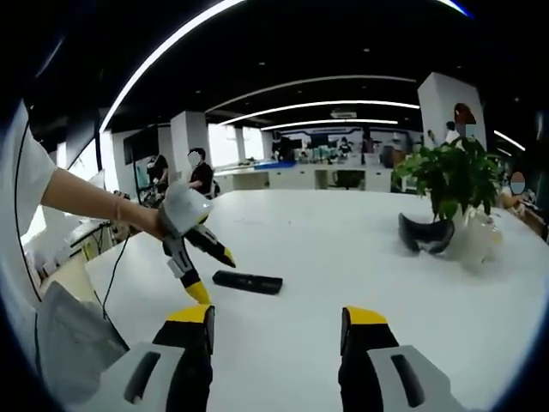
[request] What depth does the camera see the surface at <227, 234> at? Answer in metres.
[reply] around 0.60 m
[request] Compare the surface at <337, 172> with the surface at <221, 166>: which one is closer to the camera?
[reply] the surface at <337, 172>
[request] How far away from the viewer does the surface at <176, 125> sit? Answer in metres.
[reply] around 3.15 m
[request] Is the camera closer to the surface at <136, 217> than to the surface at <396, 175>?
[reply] yes
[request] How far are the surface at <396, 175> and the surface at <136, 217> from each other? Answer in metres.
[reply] around 0.66 m
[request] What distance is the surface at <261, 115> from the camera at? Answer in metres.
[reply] around 4.74 m
